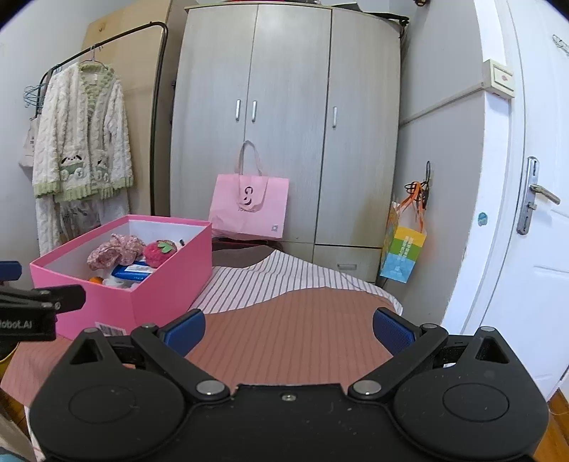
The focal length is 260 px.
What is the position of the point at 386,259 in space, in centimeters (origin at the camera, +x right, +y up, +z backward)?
(33.1, -2.7, -85.2)

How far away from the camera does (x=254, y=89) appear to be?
100.7 centimetres

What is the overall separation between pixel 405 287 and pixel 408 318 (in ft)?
0.434

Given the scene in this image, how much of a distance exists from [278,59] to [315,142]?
433mm

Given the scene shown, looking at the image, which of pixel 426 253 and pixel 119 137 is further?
pixel 119 137

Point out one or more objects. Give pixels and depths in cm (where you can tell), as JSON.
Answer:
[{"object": "white door", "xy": [533, 249]}, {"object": "bright bag", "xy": [404, 249], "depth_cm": 80.7}, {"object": "pink bag", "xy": [249, 208], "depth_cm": 106.5}, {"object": "grey wardrobe", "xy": [285, 107], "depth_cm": 103.9}]

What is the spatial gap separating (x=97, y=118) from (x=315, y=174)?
107.5cm

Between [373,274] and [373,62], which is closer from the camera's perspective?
[373,62]

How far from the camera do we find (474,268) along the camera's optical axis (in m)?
0.587

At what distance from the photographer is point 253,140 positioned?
1.088 meters

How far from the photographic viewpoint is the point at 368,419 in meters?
0.046

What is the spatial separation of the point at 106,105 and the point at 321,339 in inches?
53.38

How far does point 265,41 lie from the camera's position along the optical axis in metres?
0.921

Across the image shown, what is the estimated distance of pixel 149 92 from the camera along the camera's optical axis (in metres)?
1.067

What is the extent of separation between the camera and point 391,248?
828 mm

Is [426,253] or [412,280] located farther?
[412,280]

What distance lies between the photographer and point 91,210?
1208mm

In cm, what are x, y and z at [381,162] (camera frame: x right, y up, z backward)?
(43.5, 41.2, -112.6)
